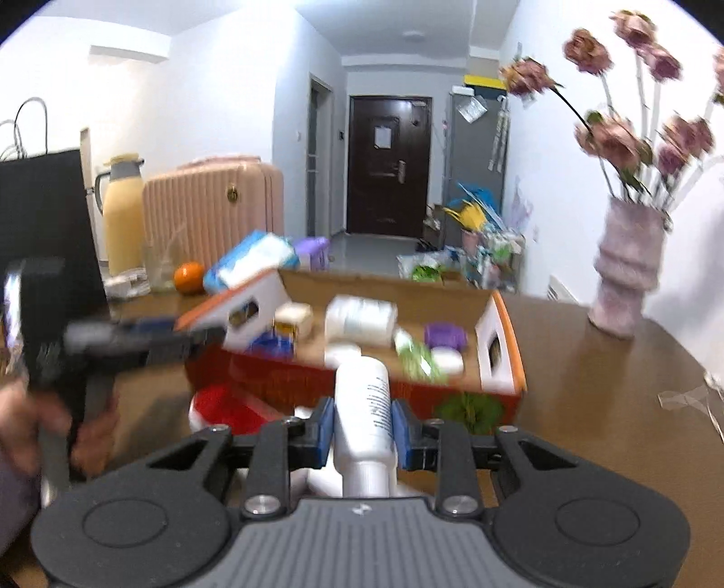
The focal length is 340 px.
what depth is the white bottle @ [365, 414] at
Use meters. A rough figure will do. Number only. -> 0.13
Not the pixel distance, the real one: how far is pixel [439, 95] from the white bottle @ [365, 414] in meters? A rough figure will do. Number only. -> 4.98
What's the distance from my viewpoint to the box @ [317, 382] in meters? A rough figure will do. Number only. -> 0.27
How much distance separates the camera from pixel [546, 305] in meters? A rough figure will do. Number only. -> 0.60
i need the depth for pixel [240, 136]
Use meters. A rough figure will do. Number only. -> 2.47
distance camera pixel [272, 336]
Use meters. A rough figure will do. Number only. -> 0.39
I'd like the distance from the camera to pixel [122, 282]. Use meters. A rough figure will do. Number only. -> 0.56
